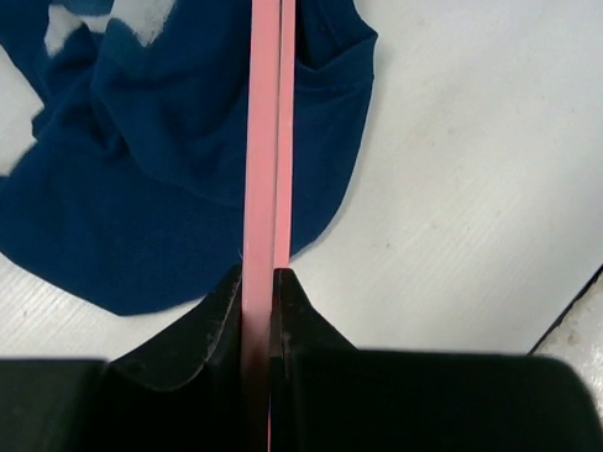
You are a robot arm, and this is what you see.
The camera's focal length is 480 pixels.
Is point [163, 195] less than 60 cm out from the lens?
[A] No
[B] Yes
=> B
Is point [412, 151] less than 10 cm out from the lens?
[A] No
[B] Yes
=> A
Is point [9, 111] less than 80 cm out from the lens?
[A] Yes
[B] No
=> A
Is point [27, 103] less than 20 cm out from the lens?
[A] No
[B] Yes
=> A
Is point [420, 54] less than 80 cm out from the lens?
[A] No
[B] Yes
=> B
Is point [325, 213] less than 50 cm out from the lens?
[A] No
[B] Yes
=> B
